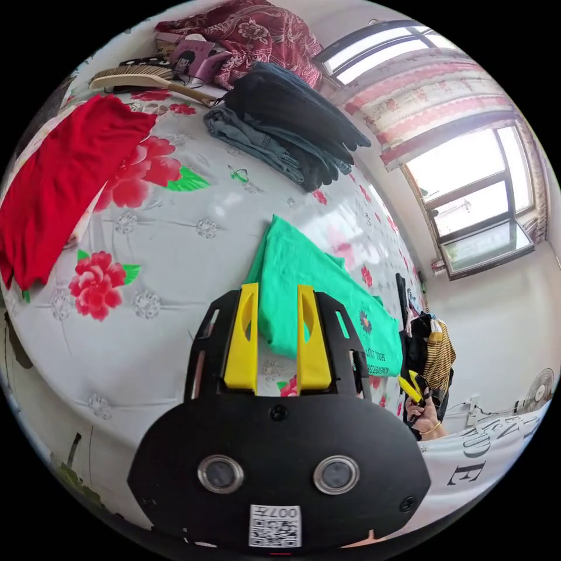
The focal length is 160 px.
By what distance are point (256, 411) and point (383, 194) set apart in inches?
77.00

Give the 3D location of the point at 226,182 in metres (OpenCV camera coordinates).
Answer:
(-0.104, -0.191, 0.261)

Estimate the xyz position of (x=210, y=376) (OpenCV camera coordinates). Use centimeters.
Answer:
(-3.1, 3.9, 6.1)

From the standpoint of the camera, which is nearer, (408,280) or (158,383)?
(158,383)

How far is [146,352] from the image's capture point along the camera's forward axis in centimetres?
13.5

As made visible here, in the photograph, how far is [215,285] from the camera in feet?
0.694

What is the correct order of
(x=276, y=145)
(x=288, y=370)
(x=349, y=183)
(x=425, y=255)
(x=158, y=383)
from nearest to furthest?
(x=158, y=383) < (x=288, y=370) < (x=276, y=145) < (x=349, y=183) < (x=425, y=255)

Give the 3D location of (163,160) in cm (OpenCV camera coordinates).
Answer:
(-20.3, -21.4, 18.7)

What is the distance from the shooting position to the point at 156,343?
0.146m

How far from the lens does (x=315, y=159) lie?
36.1cm

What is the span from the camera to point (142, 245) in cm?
15.8

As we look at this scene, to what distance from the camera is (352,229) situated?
0.567 meters

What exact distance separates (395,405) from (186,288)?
885 millimetres

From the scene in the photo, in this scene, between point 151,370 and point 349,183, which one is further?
point 349,183

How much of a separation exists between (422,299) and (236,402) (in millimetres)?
2448

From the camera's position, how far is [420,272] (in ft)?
6.167

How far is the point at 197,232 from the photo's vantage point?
210 mm

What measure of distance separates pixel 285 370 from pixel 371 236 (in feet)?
2.404

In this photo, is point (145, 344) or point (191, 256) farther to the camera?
point (191, 256)

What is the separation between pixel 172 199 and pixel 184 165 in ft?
0.278

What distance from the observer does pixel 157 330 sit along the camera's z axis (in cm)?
15.1

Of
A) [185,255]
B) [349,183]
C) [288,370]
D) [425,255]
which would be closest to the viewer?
[185,255]

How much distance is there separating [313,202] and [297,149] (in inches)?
6.11
